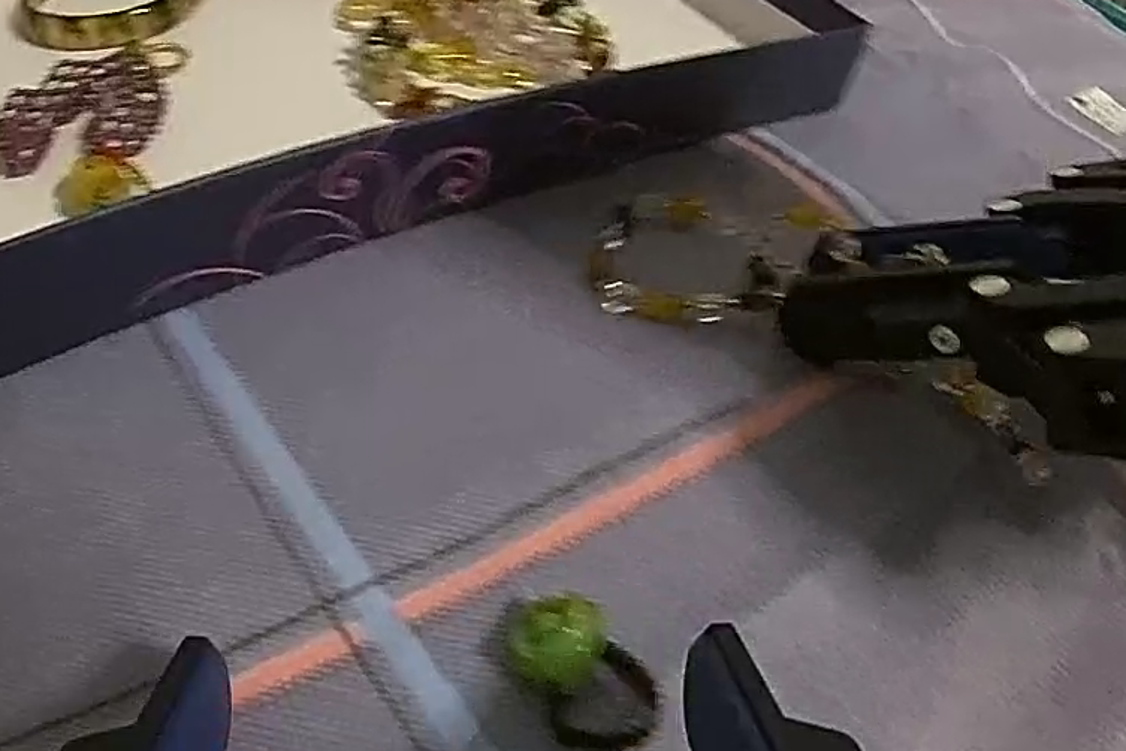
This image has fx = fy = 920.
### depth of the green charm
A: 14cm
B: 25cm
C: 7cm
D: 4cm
A

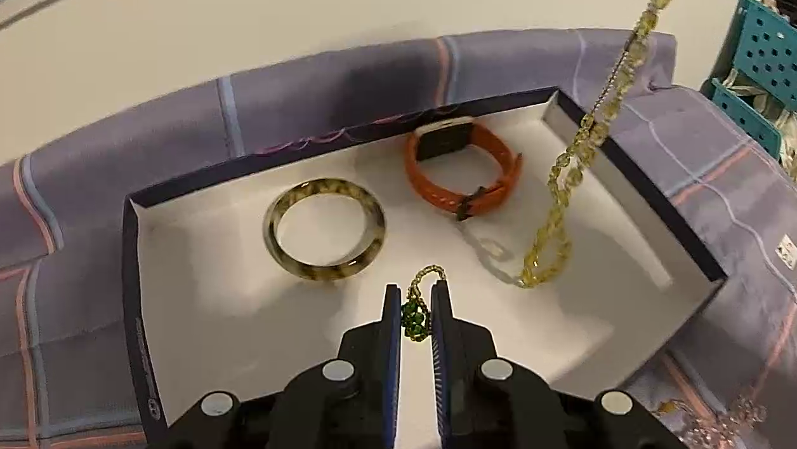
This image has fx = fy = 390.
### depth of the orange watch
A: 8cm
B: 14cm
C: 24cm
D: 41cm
C

